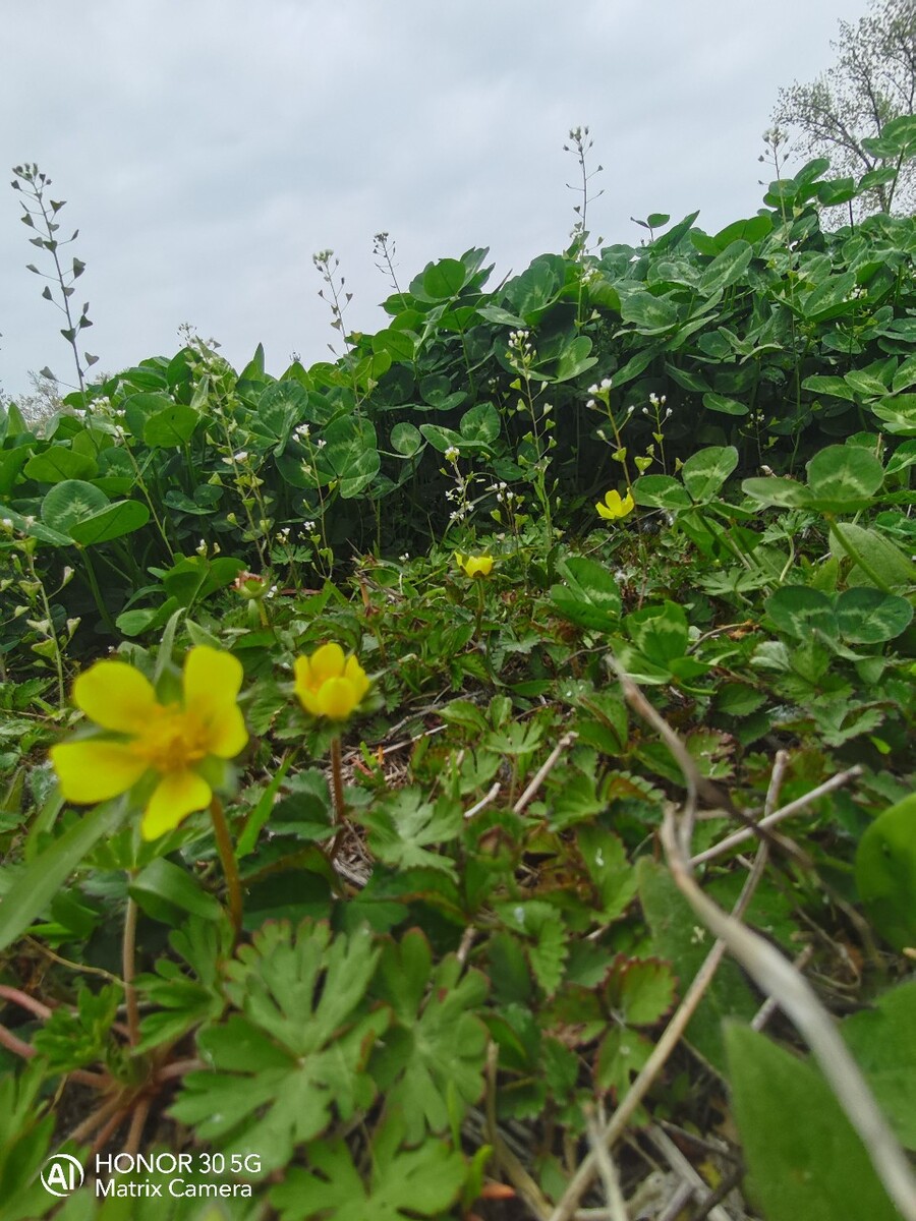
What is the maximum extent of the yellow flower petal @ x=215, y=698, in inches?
0.5 inches.
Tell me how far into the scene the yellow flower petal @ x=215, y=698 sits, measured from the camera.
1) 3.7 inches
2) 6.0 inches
1
